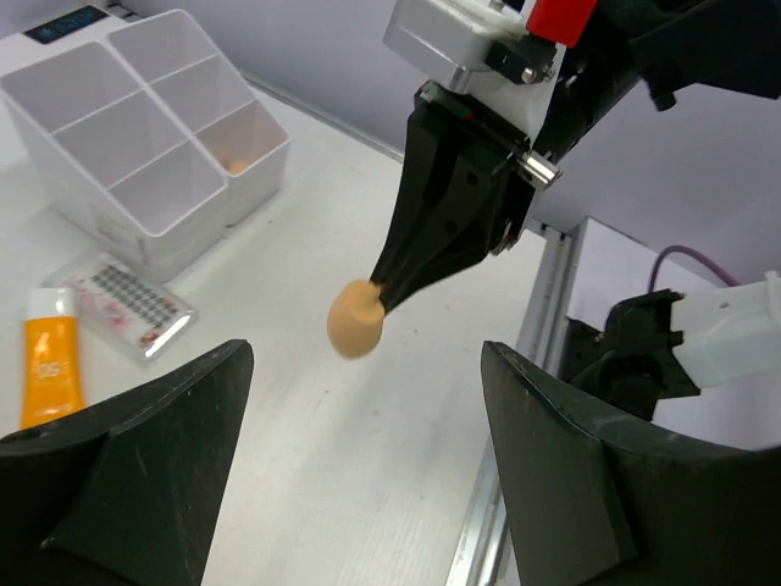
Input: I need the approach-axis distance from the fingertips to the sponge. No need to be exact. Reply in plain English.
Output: It's 8 cm.
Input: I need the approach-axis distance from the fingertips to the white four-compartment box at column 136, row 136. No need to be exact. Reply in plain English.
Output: It's 31 cm.
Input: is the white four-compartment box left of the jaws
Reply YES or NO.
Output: YES
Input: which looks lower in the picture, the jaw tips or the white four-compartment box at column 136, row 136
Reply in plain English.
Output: In the picture, the jaw tips appear lower than the white four-compartment box at column 136, row 136.
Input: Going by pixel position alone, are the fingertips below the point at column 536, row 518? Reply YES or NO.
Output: NO.
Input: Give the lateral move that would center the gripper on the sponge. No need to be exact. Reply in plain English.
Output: 1 cm left, roughly.
